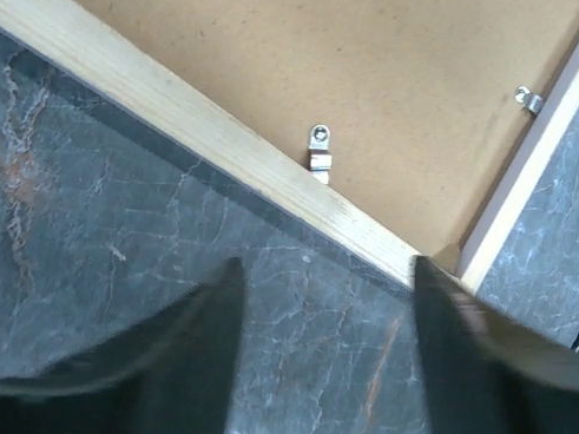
Between the surface at (18, 86) and the surface at (293, 25), the distance is 8.3 cm.
The distance of the surface at (260, 409) from the surface at (400, 76) is about 14.7 cm.
The distance from the camera to the surface at (321, 125) is 18.1 cm.
The distance between the camera and the surface at (260, 409) comes out to 21.5 cm.
Weighing the surface at (66, 374) against the surface at (250, 315) for camera distance, the nearer is the surface at (66, 374).
Seen from the camera, the surface at (293, 25) lies at a depth of 16.6 cm.
Comparing the surface at (400, 76) and the surface at (18, 86), the smaller distance from the camera belongs to the surface at (18, 86).
